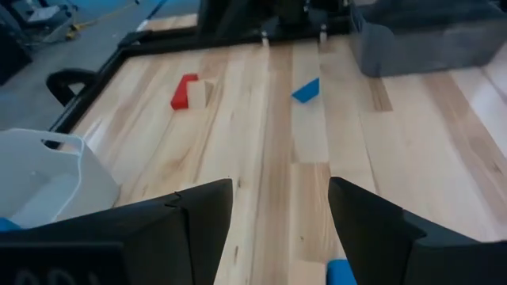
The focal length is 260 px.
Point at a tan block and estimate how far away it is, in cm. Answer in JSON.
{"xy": [200, 87], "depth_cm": 39.7}
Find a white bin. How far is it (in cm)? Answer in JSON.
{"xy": [59, 186], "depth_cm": 33.4}
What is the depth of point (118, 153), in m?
0.36
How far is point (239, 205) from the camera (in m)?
0.28
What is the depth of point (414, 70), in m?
0.36
